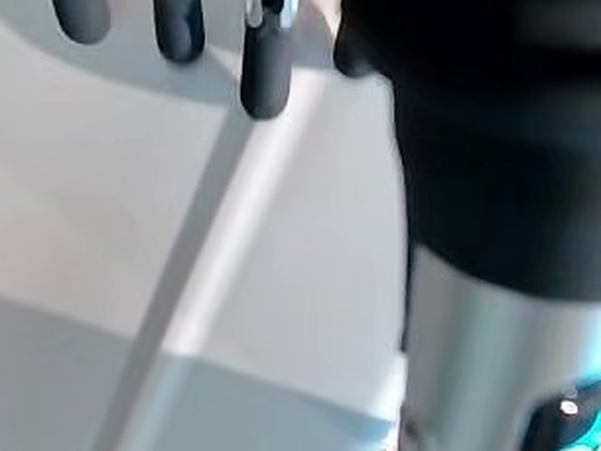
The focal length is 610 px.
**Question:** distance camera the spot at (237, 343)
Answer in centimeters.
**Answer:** About 19.1 centimeters

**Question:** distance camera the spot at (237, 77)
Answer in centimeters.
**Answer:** About 17.2 centimeters

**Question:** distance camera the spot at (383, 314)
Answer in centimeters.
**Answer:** About 17.9 centimeters

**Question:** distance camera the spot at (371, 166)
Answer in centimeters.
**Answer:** About 17.1 centimeters

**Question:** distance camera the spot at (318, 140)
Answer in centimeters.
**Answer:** About 17.1 centimeters

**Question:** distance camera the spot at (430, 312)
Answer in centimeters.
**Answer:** About 7.4 centimeters

